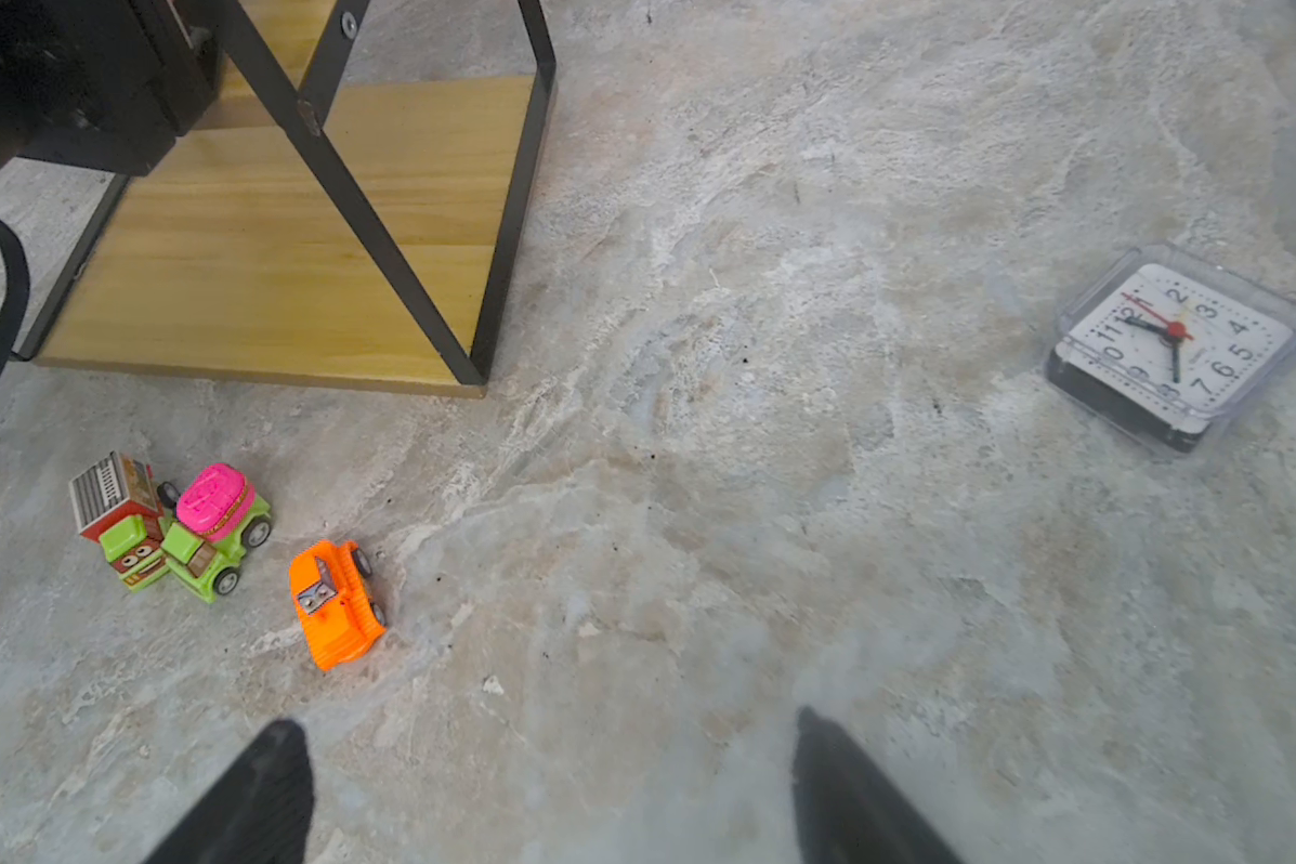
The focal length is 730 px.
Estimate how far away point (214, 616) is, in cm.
33.0
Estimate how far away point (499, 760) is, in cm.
27.3
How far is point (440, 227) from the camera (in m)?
0.40
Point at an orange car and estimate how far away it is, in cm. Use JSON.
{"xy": [327, 576], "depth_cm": 29.5}
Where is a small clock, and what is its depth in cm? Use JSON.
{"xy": [1179, 337], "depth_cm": 26.2}
